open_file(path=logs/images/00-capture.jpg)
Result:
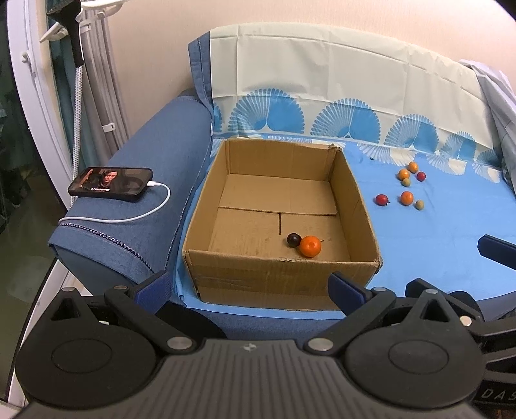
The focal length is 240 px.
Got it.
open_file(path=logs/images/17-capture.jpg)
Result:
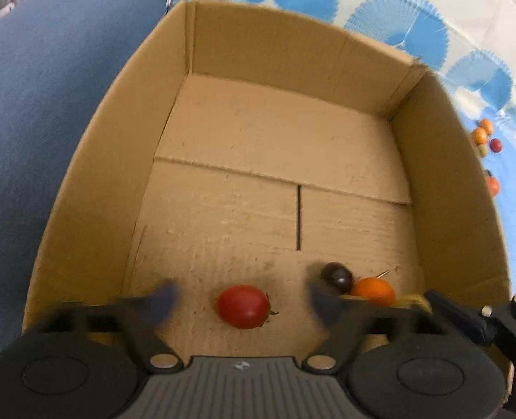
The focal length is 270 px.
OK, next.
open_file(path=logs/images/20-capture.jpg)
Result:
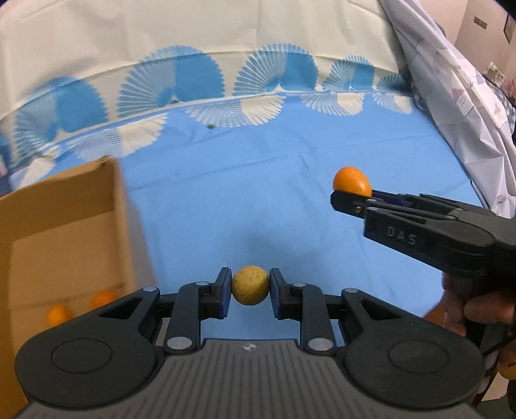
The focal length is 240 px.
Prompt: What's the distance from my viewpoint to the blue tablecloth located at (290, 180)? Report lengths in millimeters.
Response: Roughly 434 mm.

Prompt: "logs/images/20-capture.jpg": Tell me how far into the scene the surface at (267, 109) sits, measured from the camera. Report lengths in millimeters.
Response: Its depth is about 552 mm.

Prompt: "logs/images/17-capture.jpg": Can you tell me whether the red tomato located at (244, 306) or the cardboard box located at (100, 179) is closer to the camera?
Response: Pretty sure it's the cardboard box.

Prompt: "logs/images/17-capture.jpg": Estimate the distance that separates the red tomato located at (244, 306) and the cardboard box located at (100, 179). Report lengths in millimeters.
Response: approx 115 mm

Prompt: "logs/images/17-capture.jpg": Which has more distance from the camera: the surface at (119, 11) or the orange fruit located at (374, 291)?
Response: The more distant is the surface at (119, 11).

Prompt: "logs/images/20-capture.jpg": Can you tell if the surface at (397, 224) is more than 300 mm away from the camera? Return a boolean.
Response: False

